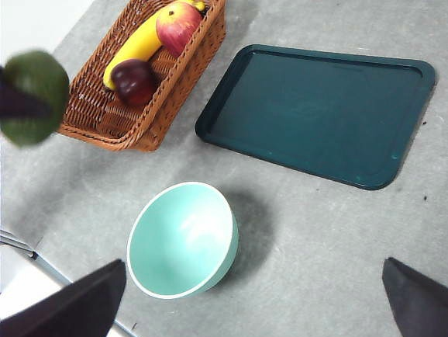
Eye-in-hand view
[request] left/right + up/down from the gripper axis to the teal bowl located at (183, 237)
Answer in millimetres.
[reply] The gripper should go 82 millimetres to the left and 129 millimetres down.
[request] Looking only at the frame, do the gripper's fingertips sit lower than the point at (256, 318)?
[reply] No.
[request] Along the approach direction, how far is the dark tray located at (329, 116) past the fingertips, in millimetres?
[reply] It's 303 millimetres.
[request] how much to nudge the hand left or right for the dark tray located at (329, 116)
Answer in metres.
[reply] Maybe 0.087 metres to the right.
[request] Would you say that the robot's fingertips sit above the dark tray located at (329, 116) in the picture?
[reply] No.
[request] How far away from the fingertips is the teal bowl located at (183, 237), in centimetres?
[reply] Approximately 29.2 centimetres.
